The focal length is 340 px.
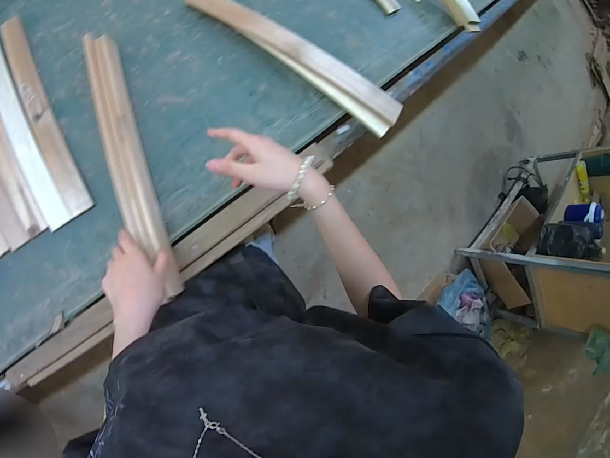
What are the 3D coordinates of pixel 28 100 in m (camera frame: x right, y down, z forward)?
(-0.451, -0.210, 0.386)

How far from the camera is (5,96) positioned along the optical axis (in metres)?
0.369

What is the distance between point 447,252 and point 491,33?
1.547 metres

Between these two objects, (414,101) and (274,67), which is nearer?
(274,67)

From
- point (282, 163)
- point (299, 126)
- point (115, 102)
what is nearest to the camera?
point (282, 163)

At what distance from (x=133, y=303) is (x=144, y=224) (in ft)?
0.422

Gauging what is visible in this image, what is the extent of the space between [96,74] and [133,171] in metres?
0.173

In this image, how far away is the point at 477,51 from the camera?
171.4cm

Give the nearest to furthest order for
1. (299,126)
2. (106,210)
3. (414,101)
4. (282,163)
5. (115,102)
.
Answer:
(282,163)
(115,102)
(106,210)
(299,126)
(414,101)

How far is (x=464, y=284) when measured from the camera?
141.7 centimetres

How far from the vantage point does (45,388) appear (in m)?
1.252

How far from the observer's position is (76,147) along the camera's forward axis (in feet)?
1.432

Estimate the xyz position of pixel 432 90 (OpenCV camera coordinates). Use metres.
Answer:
(0.705, -0.694, 1.577)

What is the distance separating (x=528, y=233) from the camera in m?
1.491

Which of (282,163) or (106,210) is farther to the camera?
(106,210)

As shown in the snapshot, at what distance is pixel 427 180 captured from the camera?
1578 mm

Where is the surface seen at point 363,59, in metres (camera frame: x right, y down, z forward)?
(0.124, -0.313, 0.575)

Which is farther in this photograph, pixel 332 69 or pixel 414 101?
pixel 414 101

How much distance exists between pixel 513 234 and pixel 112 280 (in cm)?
199.1

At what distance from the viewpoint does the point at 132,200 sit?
0.405 metres

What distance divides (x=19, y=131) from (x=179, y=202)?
0.313 metres

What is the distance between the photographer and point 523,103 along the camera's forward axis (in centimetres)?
187.4

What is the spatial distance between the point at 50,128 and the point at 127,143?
0.167 metres
